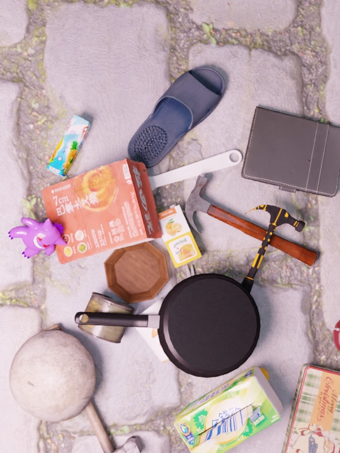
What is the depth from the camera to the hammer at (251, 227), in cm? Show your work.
Edges: (188, 197), (316, 259)
Physical span across the view: about 30.0 cm
Span in pixels = sqrt((316 - 188)^2 + (259 - 197)^2) = 142 px
Focal length: about 580 px
Distance from the camera = focal length * physical span / span in pixels = 580 * 30.0 / 142 = 122.5 cm
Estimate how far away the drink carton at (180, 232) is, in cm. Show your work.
Edges: (166, 209), (189, 263)
Physical span across the view: about 12.0 cm
Span in pixels = sqrt((189 - 166)^2 + (263 - 209)^2) = 59 px
Distance from the camera = focal length * physical span / span in pixels = 580 * 12.0 / 59 = 118.0 cm
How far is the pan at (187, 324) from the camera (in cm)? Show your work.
Edges: (79, 324), (229, 277)
Physical span across the view: about 29.9 cm
Span in pixels = sqrt((229 - 79)^2 + (324 - 277)^2) = 157 px
Distance from the camera = focal length * physical span / span in pixels = 580 * 29.9 / 157 = 110.5 cm
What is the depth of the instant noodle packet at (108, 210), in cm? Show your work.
Edges: (47, 217), (151, 189)
Physical span across the view: about 21.5 cm
Span in pixels = sqrt((151 - 47)^2 + (217 - 189)^2) = 108 px
Distance from the camera = focal length * physical span / span in pixels = 580 * 21.5 / 108 = 115.5 cm
